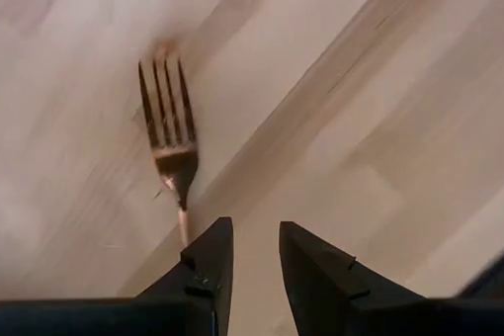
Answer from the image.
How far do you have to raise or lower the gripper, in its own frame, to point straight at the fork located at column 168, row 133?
up: 0.024 m
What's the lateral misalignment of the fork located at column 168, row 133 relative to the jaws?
left: 0.039 m
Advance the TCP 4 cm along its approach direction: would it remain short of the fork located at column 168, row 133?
yes
